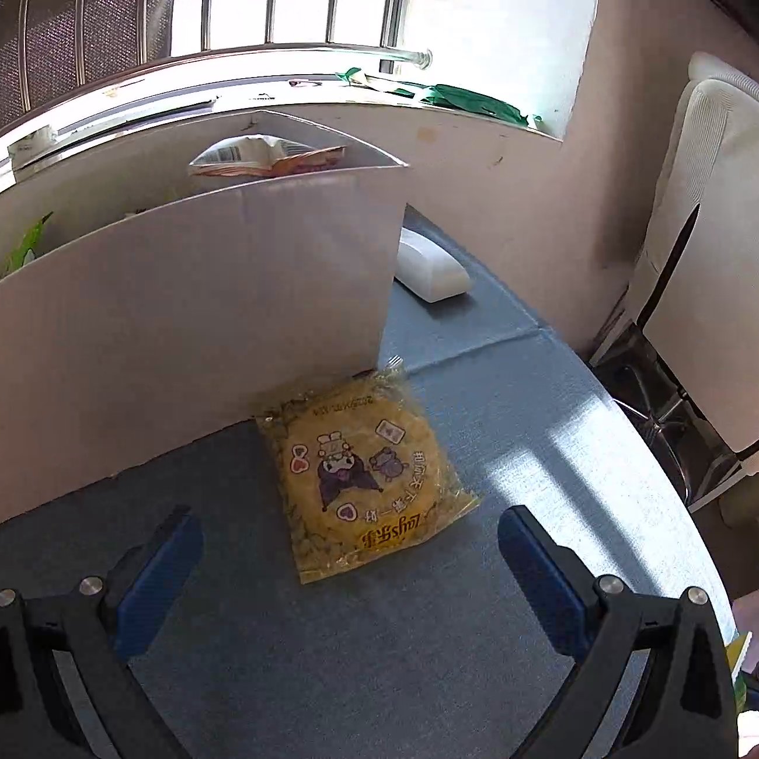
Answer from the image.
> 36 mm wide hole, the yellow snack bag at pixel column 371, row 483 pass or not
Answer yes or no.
No.
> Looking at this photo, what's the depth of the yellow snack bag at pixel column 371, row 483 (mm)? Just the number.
150
